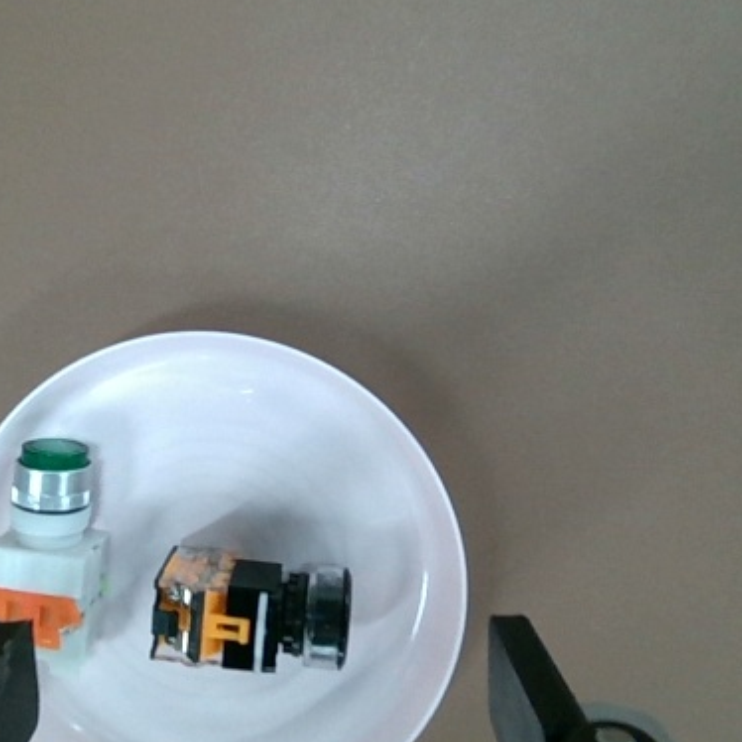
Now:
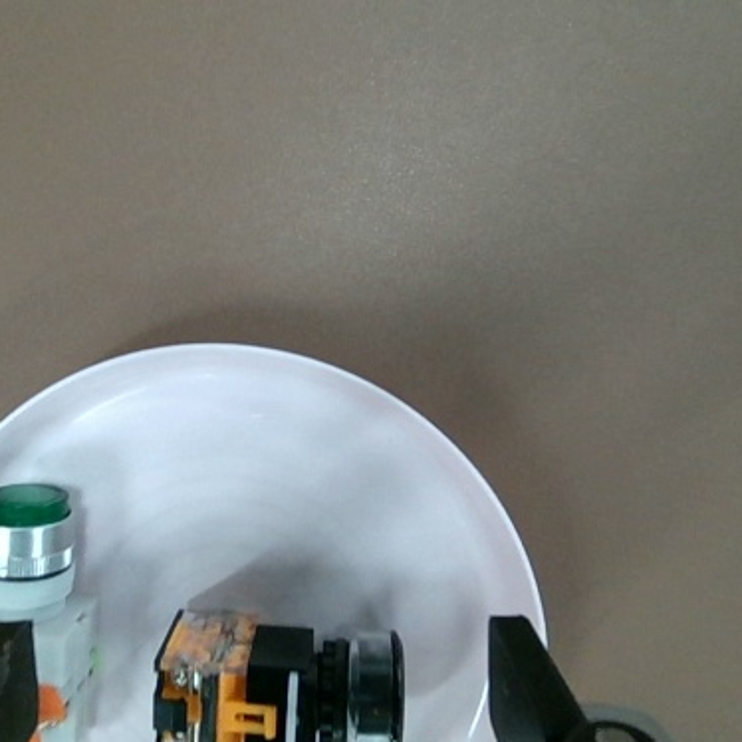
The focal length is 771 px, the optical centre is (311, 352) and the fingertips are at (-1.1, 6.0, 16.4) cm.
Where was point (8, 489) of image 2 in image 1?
[40, 441]
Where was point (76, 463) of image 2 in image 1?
[95, 423]
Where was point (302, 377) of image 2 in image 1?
[284, 363]
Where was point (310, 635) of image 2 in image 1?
[279, 569]
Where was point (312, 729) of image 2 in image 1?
[276, 639]
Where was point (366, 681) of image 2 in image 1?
[321, 604]
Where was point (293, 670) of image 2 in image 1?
[264, 590]
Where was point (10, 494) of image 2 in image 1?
[42, 445]
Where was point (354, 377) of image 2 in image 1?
[327, 366]
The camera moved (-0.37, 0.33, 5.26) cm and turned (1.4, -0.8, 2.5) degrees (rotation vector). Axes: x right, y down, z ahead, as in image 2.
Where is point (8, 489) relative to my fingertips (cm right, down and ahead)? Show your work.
In image 1: (40, 441)
Lens distortion: small
With the camera's turn undone = (40, 441) rotated by (-1.4, 0.8, -2.5) degrees = (56, 471)
Parallax in x = 56 - 8 = 48 px
Pixels from centre = 56 - 311 = -255 px
Depth = (focal length * move right - pixels from centre * move ahead) / parallax = (771 * (-0.37) - (-255) * 5.26) / 48 = (-285.27 - (-1341.3)) / 48 = 1056.03 / 48 = 22.0 cm
Right of the camera = (x - centre x) * depth / focal length = (8 - 311) * 22.0 / 771 = -8.6 cm
Down from the camera = (y - centre y) * depth / focal length = (489 - 352) * 22.0 / 771 = 3.9 cm
Offset = (right, down, depth) - fingertips = (-8.6, 3.9, 22.0) - (-1.1, 6.0, 16.4) = (-7.5, -2.1, 5.6) cm
Would closing now pinch that exact spot? no
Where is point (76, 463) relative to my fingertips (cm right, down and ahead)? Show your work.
In image 1: (95, 423)
Lens distortion: small
With the camera's turn undone = (95, 423) rotated by (-1.4, 0.8, -2.5) degrees = (110, 451)
Parallax in x = 110 - 76 = 34 px
Pixels from centre = 110 - 311 = -201 px
Depth = (focal length * move right - pixels from centre * move ahead) / parallax = (771 * (-0.37) - (-201) * 5.26) / 34 = (-285.27 - (-1057.26)) / 34 = 771.99 / 34 = 22.7 cm
Right of the camera = (x - centre x) * depth / focal length = (76 - 311) * 22.7 / 771 = -6.9 cm
Down from the camera = (y - centre y) * depth / focal length = (463 - 352) * 22.7 / 771 = 3.3 cm
Offset = (right, down, depth) - fingertips = (-6.9, 3.3, 22.7) - (-1.1, 6.0, 16.4) = (-5.8, -2.7, 6.3) cm
Would closing now pinch that exact spot? no
